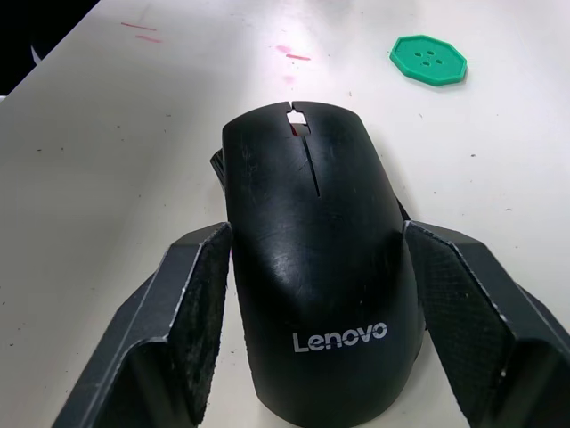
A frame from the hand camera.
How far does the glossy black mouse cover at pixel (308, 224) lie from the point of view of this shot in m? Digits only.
0.101

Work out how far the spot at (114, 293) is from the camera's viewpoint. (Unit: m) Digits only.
0.133

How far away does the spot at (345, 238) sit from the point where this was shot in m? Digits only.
0.099

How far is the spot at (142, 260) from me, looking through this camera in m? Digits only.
0.140

